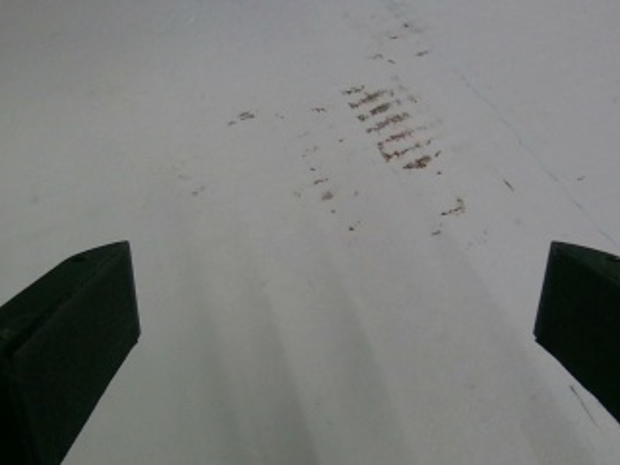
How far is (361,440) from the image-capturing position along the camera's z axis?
0.526ft

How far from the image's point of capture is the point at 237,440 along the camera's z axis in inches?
6.30

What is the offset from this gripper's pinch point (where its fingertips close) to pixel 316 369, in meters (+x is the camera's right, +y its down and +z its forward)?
(-0.003, 0.048, 0.062)

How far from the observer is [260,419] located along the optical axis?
0.164 m

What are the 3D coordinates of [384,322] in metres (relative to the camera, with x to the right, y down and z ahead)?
(0.032, 0.039, 0.185)

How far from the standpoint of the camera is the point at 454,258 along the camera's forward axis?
201 millimetres

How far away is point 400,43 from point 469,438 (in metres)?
0.239

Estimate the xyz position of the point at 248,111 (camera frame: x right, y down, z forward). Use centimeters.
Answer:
(-3.7, -7.3, 25.1)

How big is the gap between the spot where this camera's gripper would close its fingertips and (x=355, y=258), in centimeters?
9.0

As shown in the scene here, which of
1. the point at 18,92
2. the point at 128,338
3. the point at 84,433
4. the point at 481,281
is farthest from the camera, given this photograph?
the point at 18,92

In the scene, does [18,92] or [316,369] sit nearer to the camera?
[316,369]

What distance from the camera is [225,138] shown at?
0.240 meters

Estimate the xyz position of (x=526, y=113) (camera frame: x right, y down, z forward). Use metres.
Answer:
(0.127, -0.070, 0.251)

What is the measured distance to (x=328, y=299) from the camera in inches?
7.49

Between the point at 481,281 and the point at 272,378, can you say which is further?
the point at 481,281

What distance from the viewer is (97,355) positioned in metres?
0.075

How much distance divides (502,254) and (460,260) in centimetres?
2.1

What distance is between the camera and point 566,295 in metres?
0.090

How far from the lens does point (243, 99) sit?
0.840 feet

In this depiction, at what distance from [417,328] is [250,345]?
72 millimetres

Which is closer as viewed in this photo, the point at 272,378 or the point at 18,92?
the point at 272,378

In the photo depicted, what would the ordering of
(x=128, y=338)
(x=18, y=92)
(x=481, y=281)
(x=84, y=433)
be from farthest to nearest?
1. (x=18, y=92)
2. (x=481, y=281)
3. (x=84, y=433)
4. (x=128, y=338)

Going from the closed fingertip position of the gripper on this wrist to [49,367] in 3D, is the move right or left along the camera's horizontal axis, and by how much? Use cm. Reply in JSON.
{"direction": "left", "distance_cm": 4.5}

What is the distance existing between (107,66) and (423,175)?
0.215 metres

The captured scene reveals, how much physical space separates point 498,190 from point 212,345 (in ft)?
0.533

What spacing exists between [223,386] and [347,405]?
5.1 centimetres

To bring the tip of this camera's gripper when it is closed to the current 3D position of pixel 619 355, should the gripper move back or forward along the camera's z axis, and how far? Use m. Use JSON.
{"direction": "back", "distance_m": 0.035}
